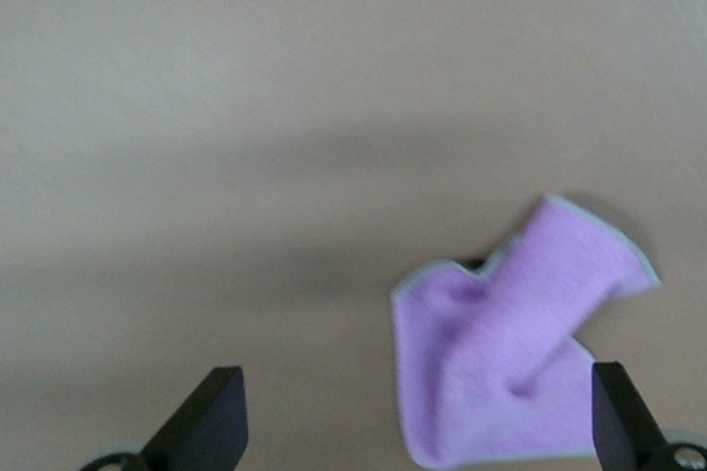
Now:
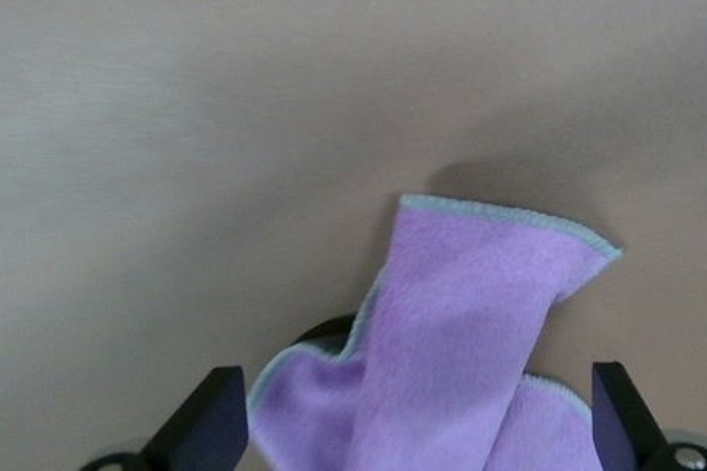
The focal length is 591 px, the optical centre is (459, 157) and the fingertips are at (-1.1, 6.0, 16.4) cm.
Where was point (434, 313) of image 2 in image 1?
[545, 263]
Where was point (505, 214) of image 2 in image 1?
[604, 226]
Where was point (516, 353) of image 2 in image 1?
[582, 306]
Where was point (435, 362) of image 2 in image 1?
[535, 291]
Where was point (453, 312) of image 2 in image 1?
[556, 267]
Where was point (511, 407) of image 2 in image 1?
[560, 348]
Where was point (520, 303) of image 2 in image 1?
[594, 278]
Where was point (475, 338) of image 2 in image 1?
[562, 286]
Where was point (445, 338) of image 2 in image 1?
[546, 278]
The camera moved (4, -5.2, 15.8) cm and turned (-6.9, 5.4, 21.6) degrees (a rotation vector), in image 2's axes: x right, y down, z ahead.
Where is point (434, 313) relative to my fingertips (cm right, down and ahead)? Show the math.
Match in image 1: (545, 263)
Lens distortion: small
Without the rotation = (545, 263) rotated by (6.9, -5.4, -21.6) degrees = (508, 164)
Shift in y = 164 - 313 = -149 px
Pixels from centre = 164 - 157 = 7 px
Depth = (focal length × move down - pixels from centre × move ahead) / shift = (591 × (-5.2) - 7 × 15.8) / (-149) = (-3073.2 - 110.6) / (-149) = -3183.8 / (-149) = 21.4 cm
Right of the camera = (x - centre x) × depth / focal length = (434 - 459) × 21.4 / 591 = -0.9 cm
Down from the camera = (y - centre y) × depth / focal length = (313 - 157) × 21.4 / 591 = 5.6 cm
From the fingertips = (right, down, depth) - fingertips = (-0.9, 5.6, 21.4) - (-1.1, 6.0, 16.4) = (0.2, -0.4, 5.0) cm
Between the fingers? no
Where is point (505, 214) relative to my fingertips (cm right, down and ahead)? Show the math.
Match in image 1: (604, 226)
Lens distortion: small
Without the rotation = (604, 226) rotated by (6.9, -5.4, -21.6) degrees = (549, 109)
Shift in y = 109 - 214 = -105 px
Pixels from centre = 109 - 157 = -48 px
Depth = (focal length × move down - pixels from centre × move ahead) / shift = (591 × (-5.2) - (-48) × 15.8) / (-105) = (-3073.2 - (-758.4)) / (-105) = -2314.8 / (-105) = 22.0 cm
Right of the camera = (x - centre x) × depth / focal length = (505 - 459) × 22.0 / 591 = 1.7 cm
Down from the camera = (y - centre y) × depth / focal length = (214 - 157) × 22.0 / 591 = 2.1 cm
From the fingertips = (right, down, depth) - fingertips = (1.7, 2.1, 22.0) - (-1.1, 6.0, 16.4) = (2.8, -3.9, 5.6) cm
Between the fingers? no
